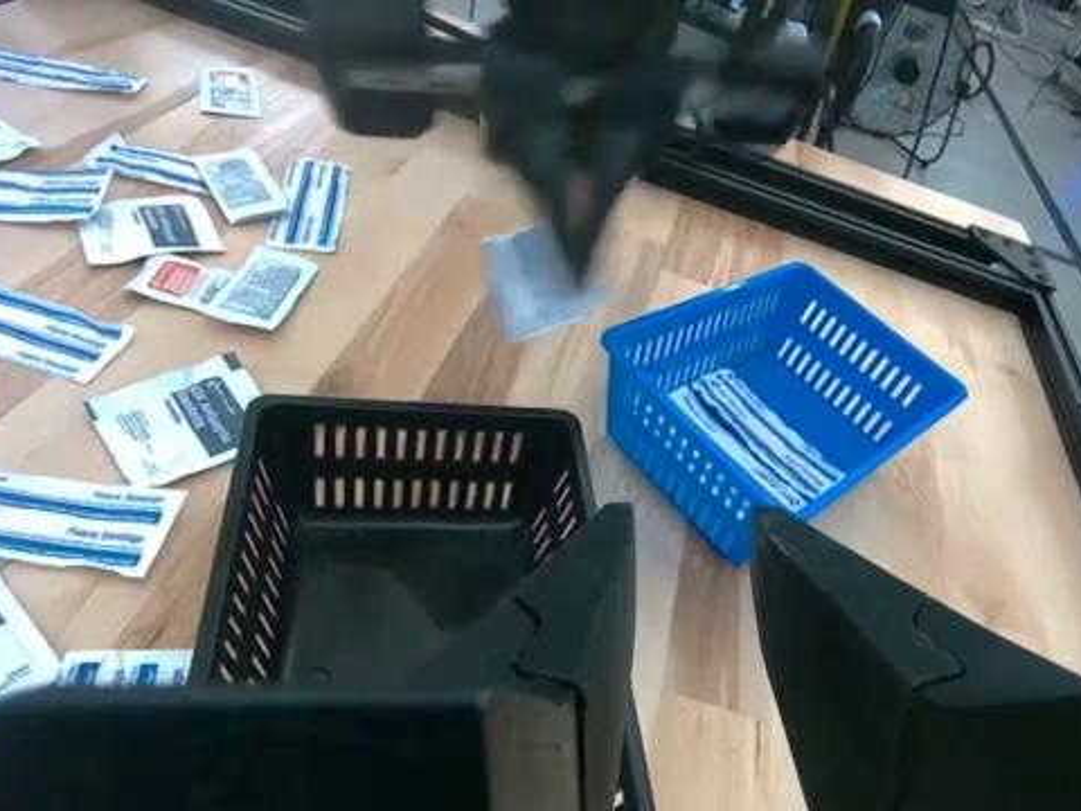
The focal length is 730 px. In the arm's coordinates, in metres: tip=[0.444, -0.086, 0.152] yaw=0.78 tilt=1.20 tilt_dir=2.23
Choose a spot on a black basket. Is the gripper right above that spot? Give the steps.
Black basket: pixel (467, 474)
Spot straight below the gripper: below the picture
Offset right in the picture ~ -0.034 m
Offset up in the picture ~ 0.119 m
Picture right, in the arm's axes = (cos(yaw), sin(yaw)) = (cos(0.78), sin(0.78)) = (0.711, 0.703)
Picture up, in the arm's axes = (-sin(yaw), cos(yaw)) = (-0.703, 0.711)
Move = offset right * picture right + offset up * picture up = -0.034 * (0.711, 0.703) + 0.119 * (-0.703, 0.711) = (-0.108, 0.061) m
Goal = tip + move = (0.444, -0.086) + (-0.108, 0.061) = (0.336, -0.025) m
Length of the move = sqrt((-0.108)**2 + 0.061**2) = 0.124 m
Lined up (within 0.02 m)? 0.124 >= 0.02, so no
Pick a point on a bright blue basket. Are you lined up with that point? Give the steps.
Bright blue basket: pixel (856, 390)
Spot straight below the gripper: below the picture
Offset right in the picture ~ 0.157 m
Offset up in the picture ~ 0.226 m
Picture right, in the arm's axes = (cos(yaw), sin(yaw)) = (cos(0.78), sin(0.78)) = (0.711, 0.703)
Picture up, in the arm's axes = (-sin(yaw), cos(yaw)) = (-0.703, 0.711)
Move = offset right * picture right + offset up * picture up = 0.157 * (0.711, 0.703) + 0.226 * (-0.703, 0.711) = (-0.047, 0.271) m
Goal = tip + move = (0.444, -0.086) + (-0.047, 0.271) = (0.397, 0.185) m
Length of the move = sqrt((-0.047)**2 + 0.271**2) = 0.275 m
Lined up (within 0.02 m)? 0.275 >= 0.02, so no
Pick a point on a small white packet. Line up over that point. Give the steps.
Small white packet: pixel (165, 420)
Spot straight below the gripper: below the picture
Offset right in the picture ~ -0.153 m
Offset up in the picture ~ 0.140 m
Picture right, in the arm's axes = (cos(yaw), sin(yaw)) = (cos(0.78), sin(0.78)) = (0.711, 0.703)
Picture up, in the arm's axes = (-sin(yaw), cos(yaw)) = (-0.703, 0.711)
Move = offset right * picture right + offset up * picture up = -0.153 * (0.711, 0.703) + 0.140 * (-0.703, 0.711) = (-0.207, -0.008) m
Goal = tip + move = (0.444, -0.086) + (-0.207, -0.008) = (0.237, -0.094) m
Length of the move = sqrt((-0.207)**2 + (-0.008)**2) = 0.207 m
Lined up already (within 0.02 m)? 0.207 >= 0.02, so no
